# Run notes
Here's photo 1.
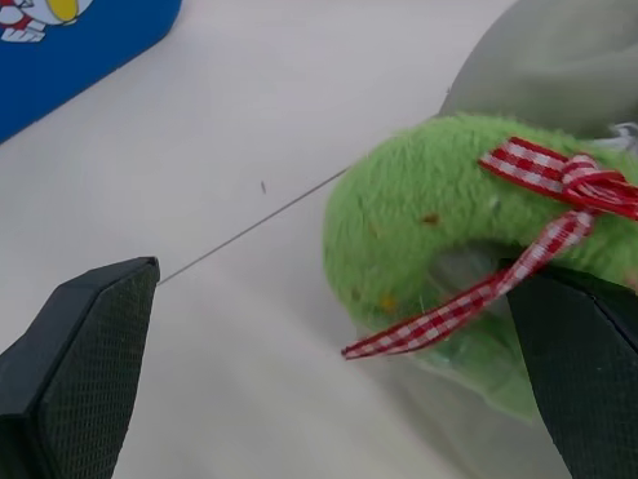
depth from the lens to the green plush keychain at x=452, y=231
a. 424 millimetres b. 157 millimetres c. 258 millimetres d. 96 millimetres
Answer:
d
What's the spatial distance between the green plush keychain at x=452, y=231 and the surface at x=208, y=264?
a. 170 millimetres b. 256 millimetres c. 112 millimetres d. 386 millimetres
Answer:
a
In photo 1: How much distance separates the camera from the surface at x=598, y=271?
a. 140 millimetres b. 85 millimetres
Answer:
b
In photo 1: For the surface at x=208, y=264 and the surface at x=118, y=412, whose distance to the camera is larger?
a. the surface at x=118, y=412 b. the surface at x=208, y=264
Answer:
b
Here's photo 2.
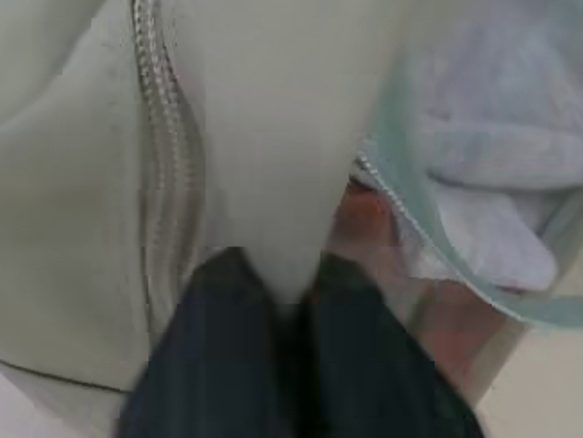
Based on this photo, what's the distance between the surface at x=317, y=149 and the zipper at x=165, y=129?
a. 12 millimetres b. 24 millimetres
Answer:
b
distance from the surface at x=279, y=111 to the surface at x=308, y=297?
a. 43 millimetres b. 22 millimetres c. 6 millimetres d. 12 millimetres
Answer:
b
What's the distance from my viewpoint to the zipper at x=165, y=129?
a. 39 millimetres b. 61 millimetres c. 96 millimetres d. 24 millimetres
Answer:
c
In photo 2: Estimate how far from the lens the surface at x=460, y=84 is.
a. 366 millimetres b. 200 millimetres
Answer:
b
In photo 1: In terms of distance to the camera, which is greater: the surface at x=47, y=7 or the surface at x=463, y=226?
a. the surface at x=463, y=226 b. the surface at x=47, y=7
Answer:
b
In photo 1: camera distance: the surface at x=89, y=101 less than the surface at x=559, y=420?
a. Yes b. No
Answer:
b
